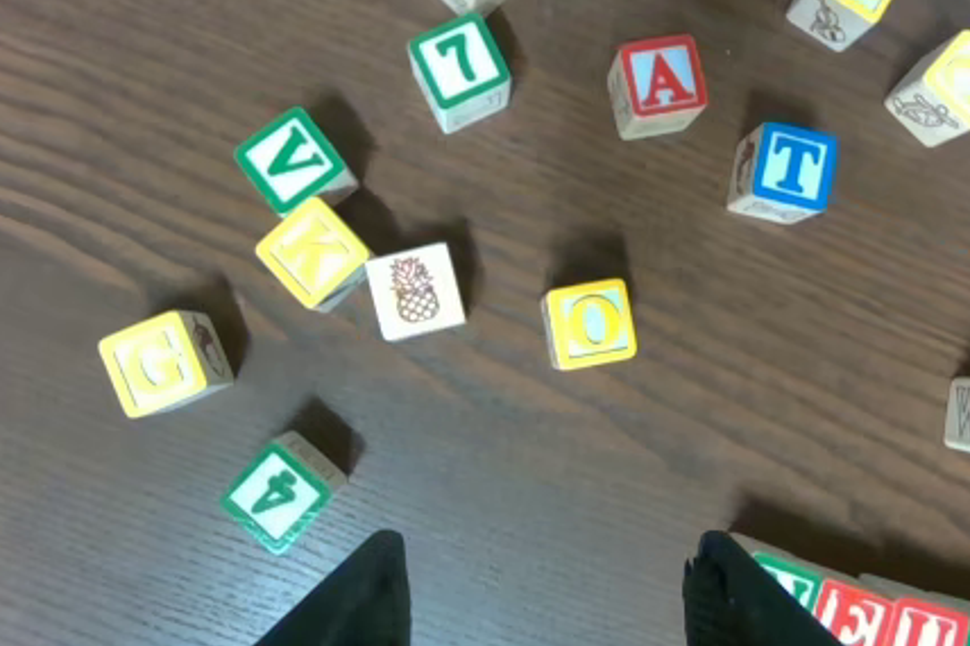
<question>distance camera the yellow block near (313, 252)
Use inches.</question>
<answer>Around 10.4 inches.</answer>
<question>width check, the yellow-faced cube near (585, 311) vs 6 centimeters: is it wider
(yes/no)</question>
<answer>No.</answer>
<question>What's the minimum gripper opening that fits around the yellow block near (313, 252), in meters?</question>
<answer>Around 0.030 meters.</answer>
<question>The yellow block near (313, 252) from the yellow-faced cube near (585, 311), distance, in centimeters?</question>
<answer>Around 10.0 centimeters.</answer>
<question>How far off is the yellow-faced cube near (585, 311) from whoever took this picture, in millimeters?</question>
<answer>Around 272 millimeters.</answer>
